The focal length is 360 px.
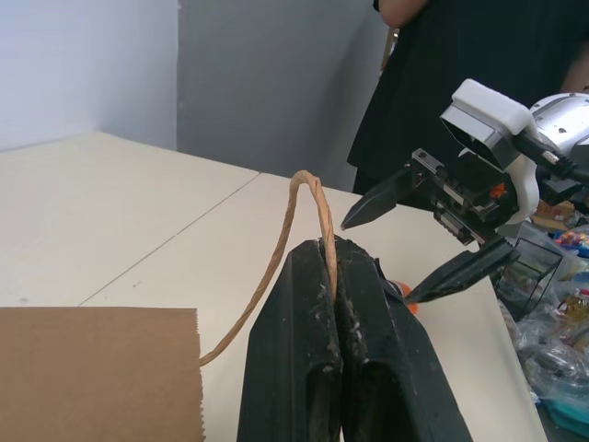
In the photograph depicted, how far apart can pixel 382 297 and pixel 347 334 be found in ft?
0.034

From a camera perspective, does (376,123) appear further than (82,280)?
Yes

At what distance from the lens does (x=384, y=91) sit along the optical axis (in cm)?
79.1

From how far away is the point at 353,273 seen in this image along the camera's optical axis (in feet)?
0.238

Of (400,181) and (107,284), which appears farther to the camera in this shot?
(107,284)

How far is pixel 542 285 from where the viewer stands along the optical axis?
1.206 meters

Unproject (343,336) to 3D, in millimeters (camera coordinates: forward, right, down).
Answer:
(62, 8, 19)

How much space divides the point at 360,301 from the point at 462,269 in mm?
192

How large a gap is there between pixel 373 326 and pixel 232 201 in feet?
1.658

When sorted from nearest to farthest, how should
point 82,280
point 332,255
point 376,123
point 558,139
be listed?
point 332,255 < point 558,139 < point 82,280 < point 376,123

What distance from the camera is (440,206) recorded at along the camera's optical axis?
0.255 meters

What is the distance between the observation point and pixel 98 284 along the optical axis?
0.347 m

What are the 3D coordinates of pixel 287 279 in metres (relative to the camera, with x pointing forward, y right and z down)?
(0.072, -0.001, 0.011)

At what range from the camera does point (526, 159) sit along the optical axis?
0.210 m

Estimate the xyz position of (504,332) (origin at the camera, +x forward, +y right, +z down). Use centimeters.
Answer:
(37.0, 21.5, 11.3)

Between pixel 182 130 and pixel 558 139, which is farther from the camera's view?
pixel 182 130

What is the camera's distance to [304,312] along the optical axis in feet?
0.208

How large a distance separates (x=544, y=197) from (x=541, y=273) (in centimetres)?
112.9

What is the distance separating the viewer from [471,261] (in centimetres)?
23.1

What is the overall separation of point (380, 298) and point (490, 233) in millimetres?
201

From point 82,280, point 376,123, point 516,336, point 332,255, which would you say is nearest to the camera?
point 332,255

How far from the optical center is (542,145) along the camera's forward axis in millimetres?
183

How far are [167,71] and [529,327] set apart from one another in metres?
1.254
